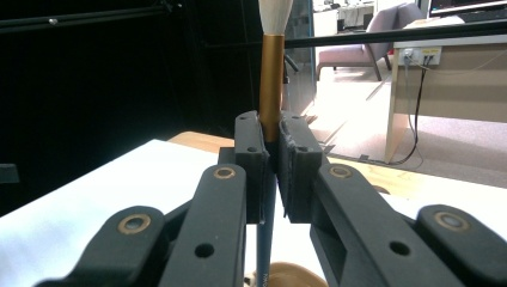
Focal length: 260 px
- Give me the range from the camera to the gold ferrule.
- 4.0 inches
